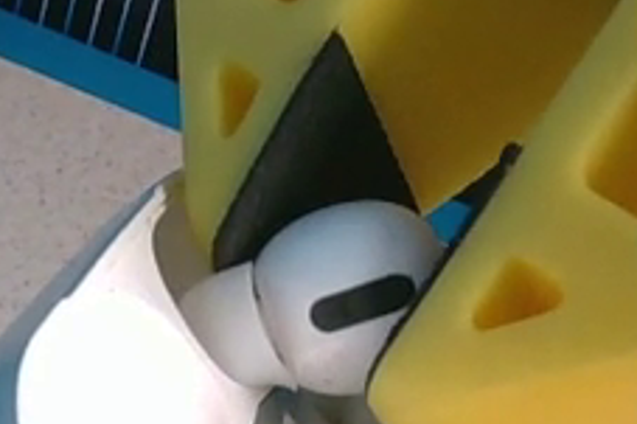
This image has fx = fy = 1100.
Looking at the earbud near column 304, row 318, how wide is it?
1.3cm

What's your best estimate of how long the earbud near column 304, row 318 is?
1.9cm

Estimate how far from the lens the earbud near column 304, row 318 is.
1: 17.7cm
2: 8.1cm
2

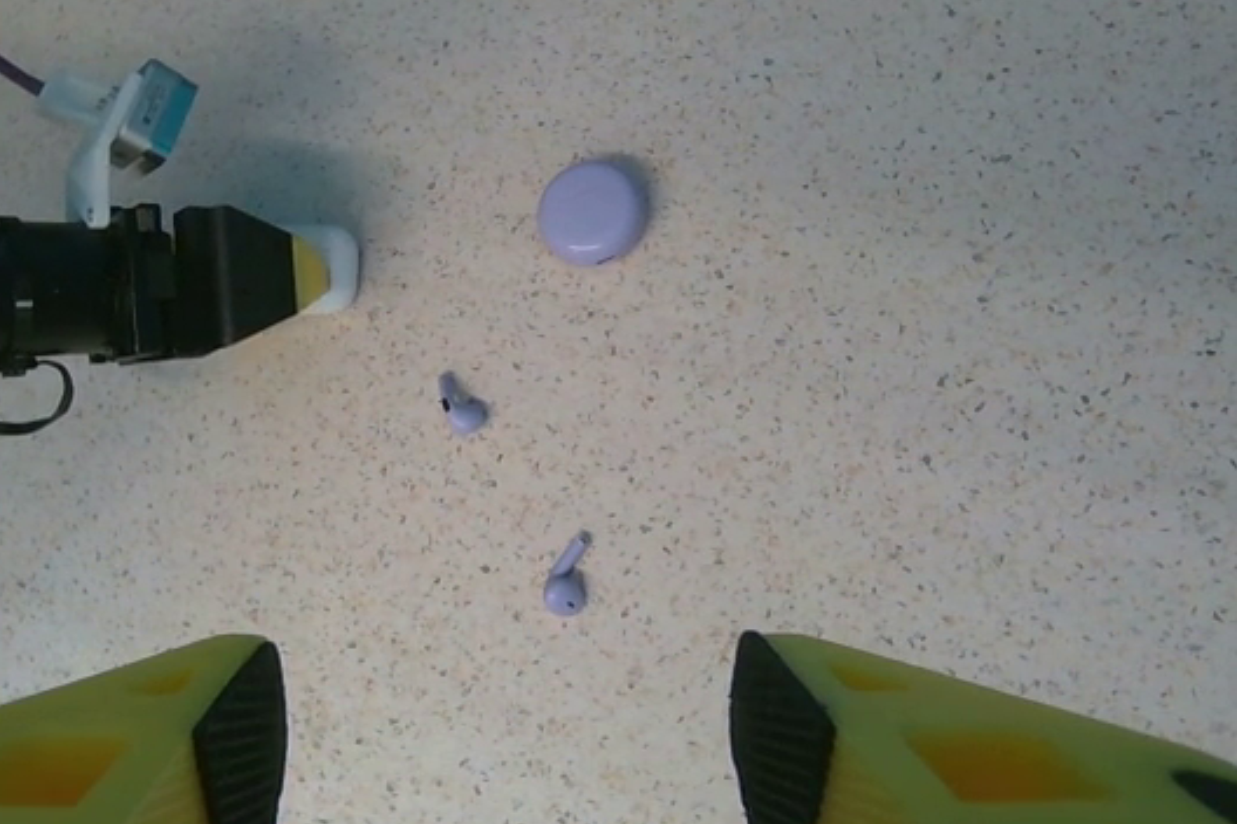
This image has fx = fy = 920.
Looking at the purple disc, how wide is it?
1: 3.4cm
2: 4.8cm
2

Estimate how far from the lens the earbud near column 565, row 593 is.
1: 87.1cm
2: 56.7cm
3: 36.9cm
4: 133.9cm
3

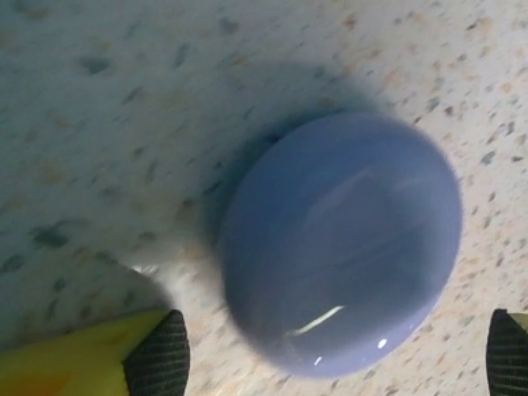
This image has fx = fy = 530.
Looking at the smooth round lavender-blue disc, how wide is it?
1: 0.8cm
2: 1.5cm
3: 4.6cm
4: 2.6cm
3

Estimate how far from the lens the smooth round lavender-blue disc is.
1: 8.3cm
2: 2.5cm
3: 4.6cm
1

